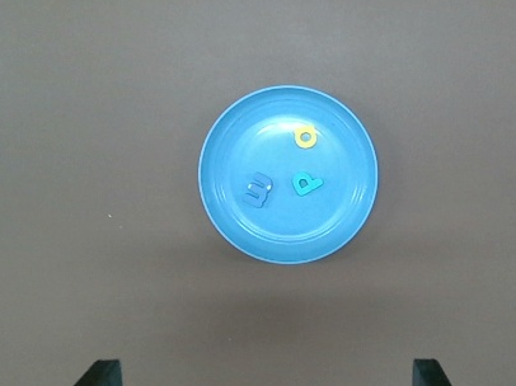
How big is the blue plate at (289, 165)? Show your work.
Physical span: about 19.6 cm
Edge pixels: (288, 86), (288, 263)
Span in the image = 263 - 86 = 177 px
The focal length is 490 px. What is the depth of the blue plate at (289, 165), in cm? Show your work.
Distance from the camera = focal length * physical span / span in the image = 490 * 19.6 / 177 = 54.3 cm
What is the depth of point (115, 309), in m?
0.582
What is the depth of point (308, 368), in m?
0.591
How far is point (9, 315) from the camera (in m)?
0.582
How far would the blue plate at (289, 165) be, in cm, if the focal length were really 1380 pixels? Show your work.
Distance from the camera = focal length * physical span / span in the image = 1380 * 19.6 / 177 = 152.8 cm
